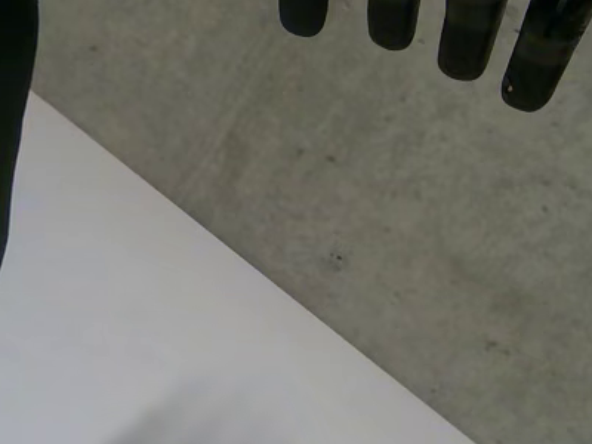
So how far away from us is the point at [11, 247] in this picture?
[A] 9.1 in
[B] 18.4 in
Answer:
[B] 18.4 in
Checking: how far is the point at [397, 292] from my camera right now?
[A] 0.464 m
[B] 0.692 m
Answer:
[B] 0.692 m
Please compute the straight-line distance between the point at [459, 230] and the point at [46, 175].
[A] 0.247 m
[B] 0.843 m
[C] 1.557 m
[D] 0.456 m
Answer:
[D] 0.456 m
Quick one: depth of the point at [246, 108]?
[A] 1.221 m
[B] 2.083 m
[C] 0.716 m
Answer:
[C] 0.716 m
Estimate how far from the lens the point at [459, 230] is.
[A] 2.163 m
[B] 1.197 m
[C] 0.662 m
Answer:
[C] 0.662 m
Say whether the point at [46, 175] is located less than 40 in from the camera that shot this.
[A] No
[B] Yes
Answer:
[B] Yes
